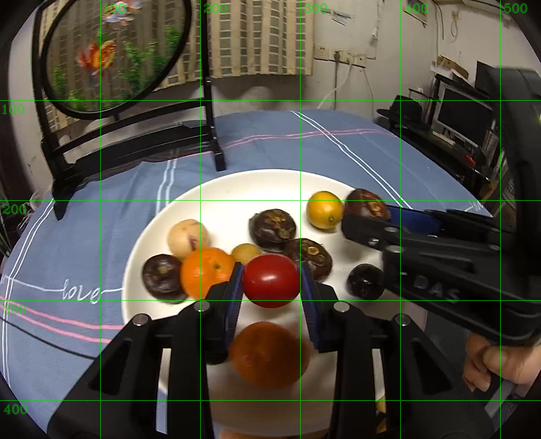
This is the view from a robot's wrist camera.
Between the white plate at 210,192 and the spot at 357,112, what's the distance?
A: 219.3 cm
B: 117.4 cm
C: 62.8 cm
B
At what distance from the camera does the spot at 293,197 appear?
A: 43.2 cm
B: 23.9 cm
B
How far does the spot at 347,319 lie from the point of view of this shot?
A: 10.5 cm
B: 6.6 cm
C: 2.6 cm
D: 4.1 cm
B
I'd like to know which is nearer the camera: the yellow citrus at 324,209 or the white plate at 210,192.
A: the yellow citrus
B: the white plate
A
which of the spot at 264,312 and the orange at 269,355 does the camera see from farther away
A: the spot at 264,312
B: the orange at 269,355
A
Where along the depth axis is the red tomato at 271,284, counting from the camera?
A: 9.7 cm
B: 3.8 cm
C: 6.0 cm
A
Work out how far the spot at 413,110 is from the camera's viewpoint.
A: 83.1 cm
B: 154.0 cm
A
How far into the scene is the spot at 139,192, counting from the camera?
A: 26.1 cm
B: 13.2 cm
A
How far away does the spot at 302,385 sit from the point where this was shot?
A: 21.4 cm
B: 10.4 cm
B
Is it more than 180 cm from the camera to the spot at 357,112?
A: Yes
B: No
B
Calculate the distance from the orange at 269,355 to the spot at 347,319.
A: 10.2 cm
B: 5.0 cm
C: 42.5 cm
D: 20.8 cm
B
